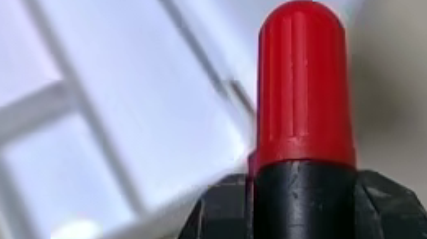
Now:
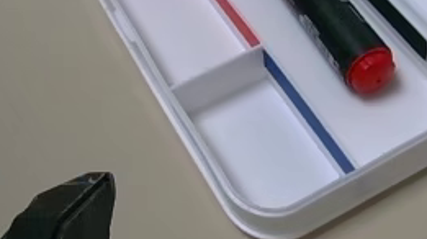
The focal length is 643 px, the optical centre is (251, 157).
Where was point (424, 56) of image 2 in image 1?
[222, 93]
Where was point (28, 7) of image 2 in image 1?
out of view
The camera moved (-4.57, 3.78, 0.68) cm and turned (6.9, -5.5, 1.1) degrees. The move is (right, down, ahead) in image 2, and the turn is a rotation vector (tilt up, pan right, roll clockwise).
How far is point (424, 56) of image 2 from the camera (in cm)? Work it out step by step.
In image 1: (222, 93)
Lens distortion: small
Without the rotation = (222, 93) rotated by (-6.9, 5.5, -1.1) degrees = (283, 171)
Disparity in x = 283 − 424 = -141 px
Pixels from centre = 283 − 251 = 32 px
Depth = (focal length × move right − pixels from centre × move ahead) ÷ disparity = (643 × (-4.57) − 32 × 0.68) ÷ (-141) = (-2938.51 − 21.76) ÷ (-141) = -2960.27 ÷ (-141) = 21.0 cm
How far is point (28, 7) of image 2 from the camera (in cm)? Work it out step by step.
In image 1: out of view, so can't triangulate
Estimated depth ≈ 25.8 cm
